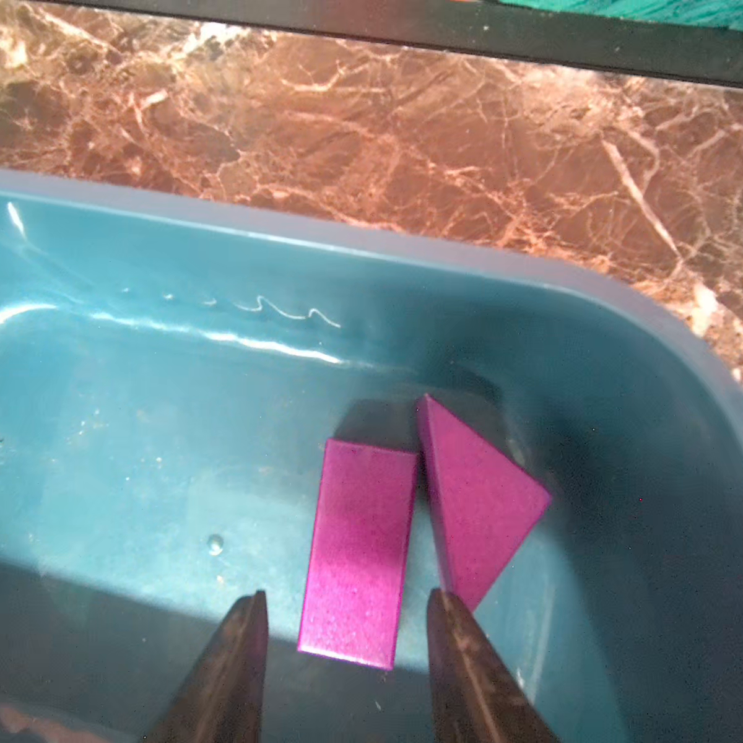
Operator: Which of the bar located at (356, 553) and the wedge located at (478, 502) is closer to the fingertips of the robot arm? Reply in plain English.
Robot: That would be the bar.
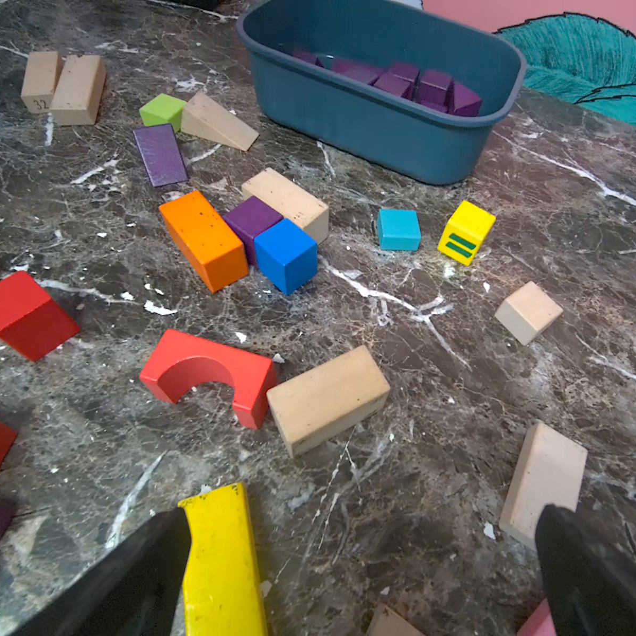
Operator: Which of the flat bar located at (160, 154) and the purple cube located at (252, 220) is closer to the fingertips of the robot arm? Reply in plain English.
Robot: That would be the purple cube.
